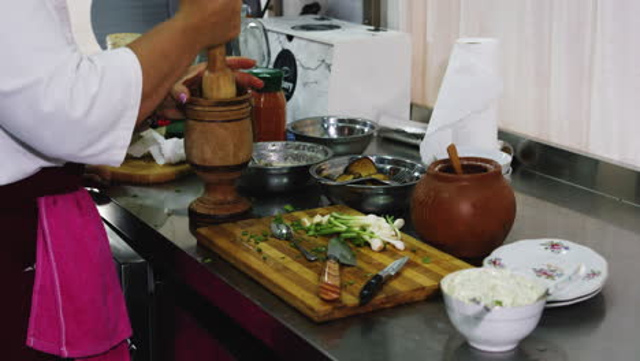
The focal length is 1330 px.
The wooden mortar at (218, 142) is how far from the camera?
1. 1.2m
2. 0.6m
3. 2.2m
3

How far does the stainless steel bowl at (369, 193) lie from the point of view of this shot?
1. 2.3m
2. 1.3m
1

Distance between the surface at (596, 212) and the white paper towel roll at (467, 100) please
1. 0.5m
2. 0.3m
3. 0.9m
2

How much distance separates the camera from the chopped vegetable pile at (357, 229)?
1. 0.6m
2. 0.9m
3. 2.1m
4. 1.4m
3

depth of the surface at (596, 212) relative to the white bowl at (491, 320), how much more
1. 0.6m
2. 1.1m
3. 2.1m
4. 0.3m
1

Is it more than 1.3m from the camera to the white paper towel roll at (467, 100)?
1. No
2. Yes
2

